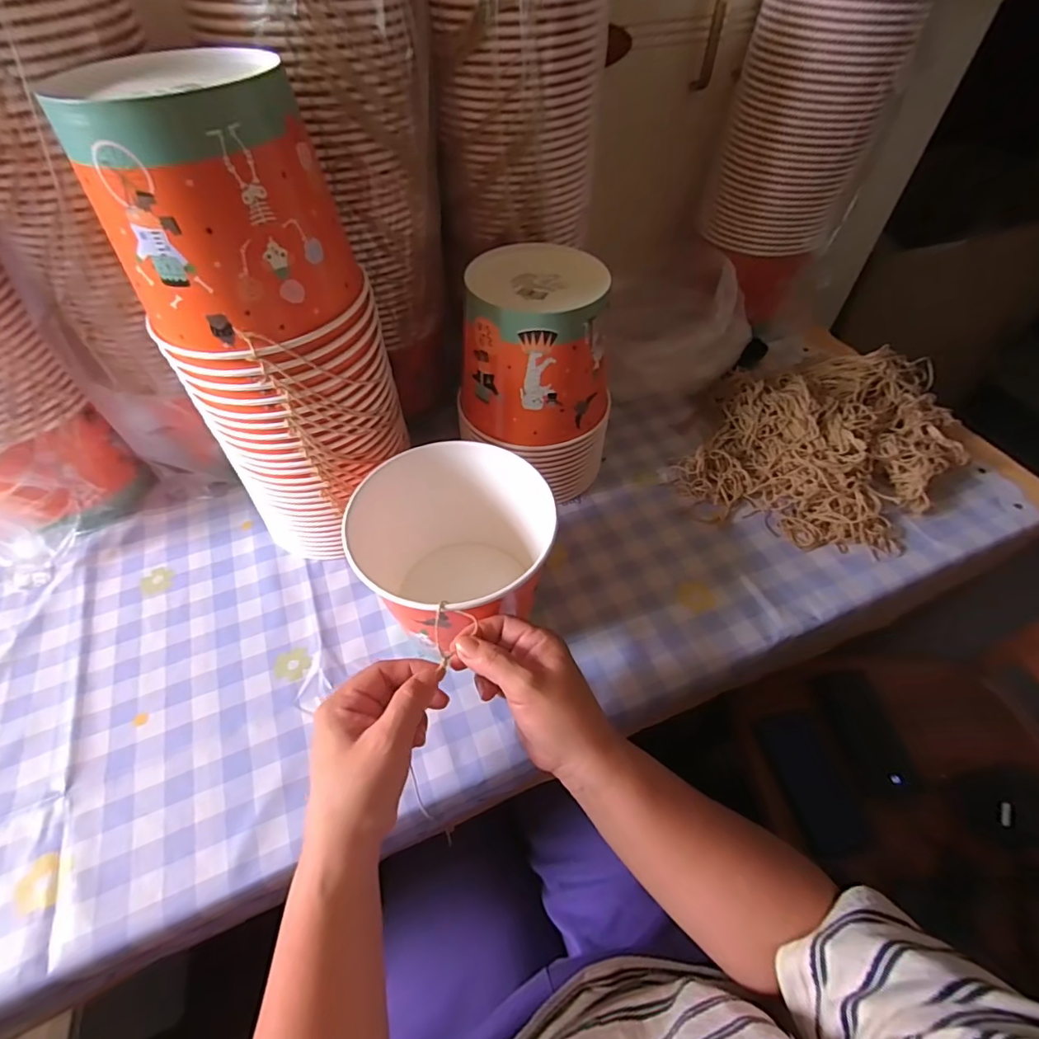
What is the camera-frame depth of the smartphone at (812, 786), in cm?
65.8
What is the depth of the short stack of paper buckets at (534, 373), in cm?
53.0
